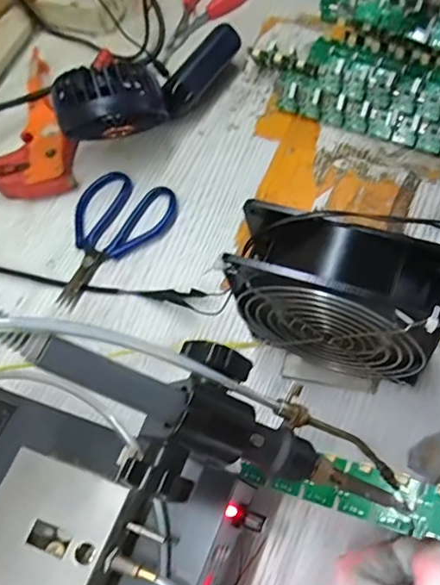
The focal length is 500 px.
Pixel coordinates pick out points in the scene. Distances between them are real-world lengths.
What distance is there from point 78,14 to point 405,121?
0.35 metres

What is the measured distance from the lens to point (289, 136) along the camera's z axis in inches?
17.84

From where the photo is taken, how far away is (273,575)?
295 millimetres

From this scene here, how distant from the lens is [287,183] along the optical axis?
435 mm

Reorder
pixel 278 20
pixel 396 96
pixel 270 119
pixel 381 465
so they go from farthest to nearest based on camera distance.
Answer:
pixel 278 20, pixel 270 119, pixel 396 96, pixel 381 465

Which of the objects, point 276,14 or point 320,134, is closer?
point 320,134

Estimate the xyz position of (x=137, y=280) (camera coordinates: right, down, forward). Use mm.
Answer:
(-61, -6, 417)

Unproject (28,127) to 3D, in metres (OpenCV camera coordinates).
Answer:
(-0.163, -0.142, 0.500)

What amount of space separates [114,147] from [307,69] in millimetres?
187

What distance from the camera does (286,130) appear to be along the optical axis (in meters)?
0.46

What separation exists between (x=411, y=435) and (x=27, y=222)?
0.37 meters

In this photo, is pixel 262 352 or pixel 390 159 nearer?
pixel 262 352

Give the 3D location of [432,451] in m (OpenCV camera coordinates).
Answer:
(0.121, 0.091, 0.256)

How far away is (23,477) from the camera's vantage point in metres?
0.26

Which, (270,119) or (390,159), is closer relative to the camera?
(390,159)

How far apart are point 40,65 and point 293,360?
1.305 feet

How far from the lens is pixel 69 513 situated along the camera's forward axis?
250 millimetres

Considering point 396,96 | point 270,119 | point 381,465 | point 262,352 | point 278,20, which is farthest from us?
point 278,20

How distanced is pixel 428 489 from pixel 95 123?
37.8 cm

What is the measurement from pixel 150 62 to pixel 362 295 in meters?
0.33

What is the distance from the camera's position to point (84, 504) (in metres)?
0.25

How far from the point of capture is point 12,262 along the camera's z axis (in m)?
0.45

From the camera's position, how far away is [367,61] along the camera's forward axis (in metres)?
0.43
